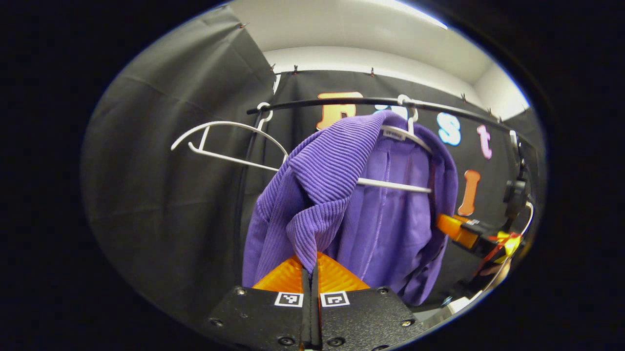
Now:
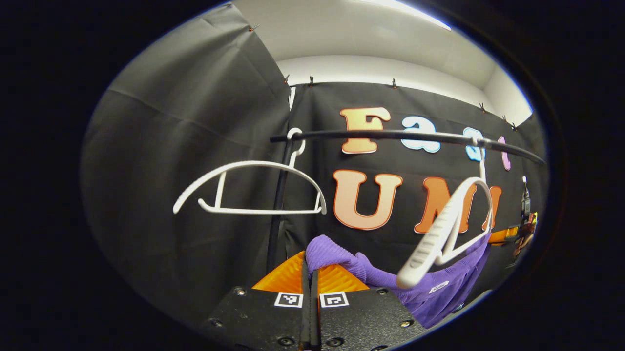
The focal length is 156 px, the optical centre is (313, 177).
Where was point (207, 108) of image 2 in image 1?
[200, 92]
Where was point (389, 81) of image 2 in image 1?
[368, 69]
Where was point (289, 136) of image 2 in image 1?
[258, 108]
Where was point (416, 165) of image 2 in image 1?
hidden
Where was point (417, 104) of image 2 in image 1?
[392, 90]
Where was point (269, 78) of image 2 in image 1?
[256, 67]
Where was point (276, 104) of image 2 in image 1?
[261, 89]
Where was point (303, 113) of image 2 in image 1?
[286, 97]
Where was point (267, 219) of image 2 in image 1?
[247, 190]
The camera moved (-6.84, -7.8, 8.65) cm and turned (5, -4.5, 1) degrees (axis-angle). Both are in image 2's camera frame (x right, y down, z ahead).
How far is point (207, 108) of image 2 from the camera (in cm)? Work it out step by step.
Match in image 1: (200, 92)
Lens distortion: too large to triangulate
Estimated depth: about 33.3 cm
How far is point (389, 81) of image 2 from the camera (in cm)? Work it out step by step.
Match in image 1: (368, 69)
Lens distortion: too large to triangulate
Estimated depth: about 86.5 cm
